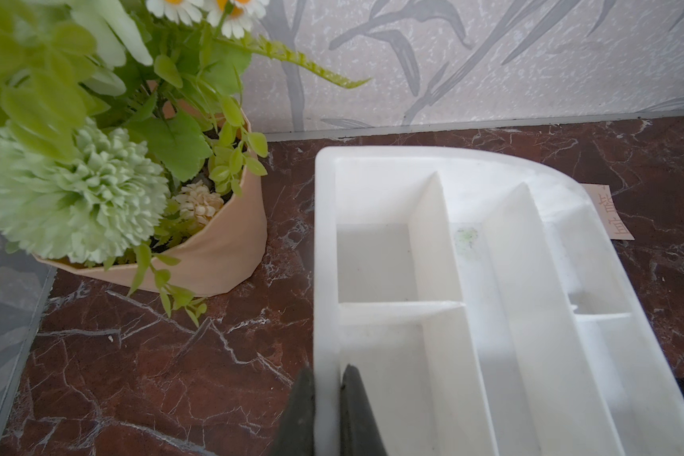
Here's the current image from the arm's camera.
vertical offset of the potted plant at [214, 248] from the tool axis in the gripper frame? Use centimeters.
Down 2.9 centimeters

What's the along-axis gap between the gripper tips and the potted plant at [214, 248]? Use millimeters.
136 millimeters

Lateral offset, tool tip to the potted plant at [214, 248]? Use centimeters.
Left 9.9 centimeters

